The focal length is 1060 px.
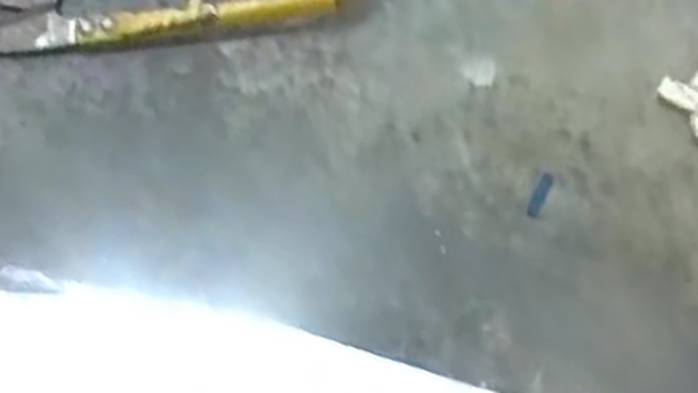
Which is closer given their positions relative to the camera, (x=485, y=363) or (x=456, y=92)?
(x=485, y=363)

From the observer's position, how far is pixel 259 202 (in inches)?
8.99

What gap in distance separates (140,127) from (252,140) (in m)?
0.026

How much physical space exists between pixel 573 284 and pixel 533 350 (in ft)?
0.055

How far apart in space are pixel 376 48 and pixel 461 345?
2.84 inches

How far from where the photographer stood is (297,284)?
22.2 cm

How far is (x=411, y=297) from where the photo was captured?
222mm

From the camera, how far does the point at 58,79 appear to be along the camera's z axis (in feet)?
0.788

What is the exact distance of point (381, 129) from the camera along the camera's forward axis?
0.778ft

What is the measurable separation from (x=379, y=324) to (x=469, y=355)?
0.77 inches

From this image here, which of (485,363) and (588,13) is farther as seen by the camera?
(588,13)

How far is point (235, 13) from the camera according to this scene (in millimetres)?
239

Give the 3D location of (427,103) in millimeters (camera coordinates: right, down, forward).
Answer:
(18, -21, 240)

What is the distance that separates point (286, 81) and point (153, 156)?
0.035 meters

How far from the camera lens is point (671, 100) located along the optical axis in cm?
23.9

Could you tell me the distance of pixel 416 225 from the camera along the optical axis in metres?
0.228

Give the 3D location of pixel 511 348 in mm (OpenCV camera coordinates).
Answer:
(33, 32, 219)

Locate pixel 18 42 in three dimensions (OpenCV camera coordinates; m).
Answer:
(-0.076, -0.035, 0.241)

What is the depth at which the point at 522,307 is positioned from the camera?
222 mm

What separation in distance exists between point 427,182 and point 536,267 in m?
0.030
